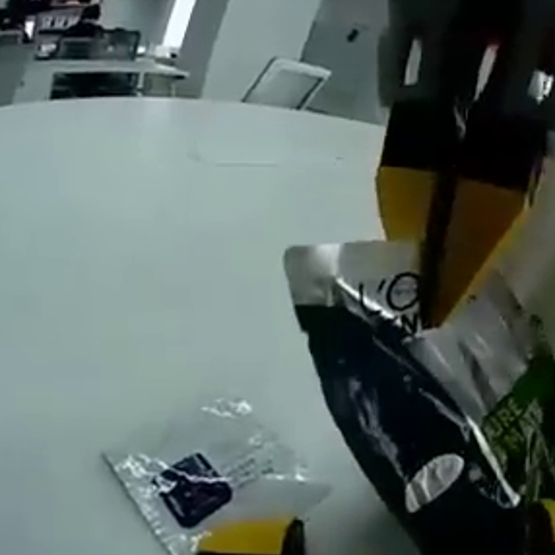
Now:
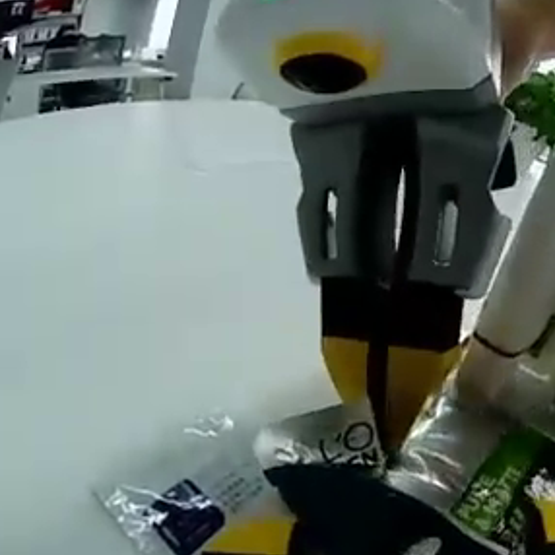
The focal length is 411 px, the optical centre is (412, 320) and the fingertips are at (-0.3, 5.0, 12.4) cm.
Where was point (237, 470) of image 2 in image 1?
[250, 451]
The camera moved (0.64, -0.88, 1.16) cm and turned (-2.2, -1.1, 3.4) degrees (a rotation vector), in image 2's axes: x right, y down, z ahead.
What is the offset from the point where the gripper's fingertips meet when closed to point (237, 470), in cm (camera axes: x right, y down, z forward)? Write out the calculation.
Match in image 1: (250, 451)
Lens distortion: too large to triangulate
Estimated depth ≈ 13.2 cm
Right of the camera ≈ -6.3 cm
Down from the camera ≈ 5.4 cm
From the fingertips = (right, down, depth) - fingertips = (-6.3, 5.4, 13.2) - (-0.3, 5.0, 12.4) = (-6.0, 0.4, 0.8) cm
Between the fingers? no
